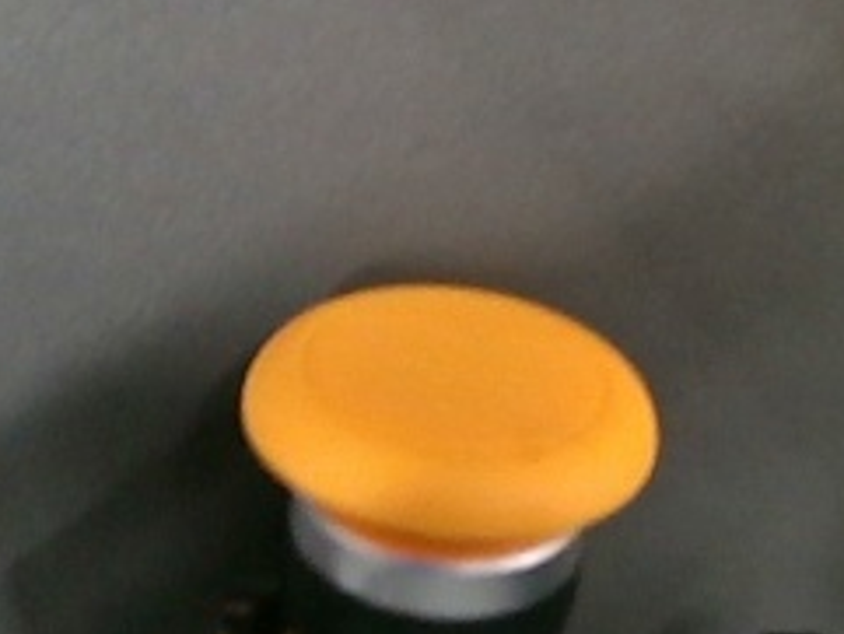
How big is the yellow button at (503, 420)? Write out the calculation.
Real size ≈ 3.5 cm
Endpoints: (243, 420), (656, 420)
Size in pixels = 656 - 243 = 413 px
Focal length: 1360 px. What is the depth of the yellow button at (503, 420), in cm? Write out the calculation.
Distance = focal length · real size / size in pixels = 1360 · 3.5 / 413 = 11.5 cm
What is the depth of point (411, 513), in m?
0.107
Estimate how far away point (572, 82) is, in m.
0.136
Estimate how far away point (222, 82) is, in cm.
13.2
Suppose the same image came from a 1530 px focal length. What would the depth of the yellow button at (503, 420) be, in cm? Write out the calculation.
Distance = focal length · real size / size in pixels = 1530 · 3.5 / 413 = 13.0 cm
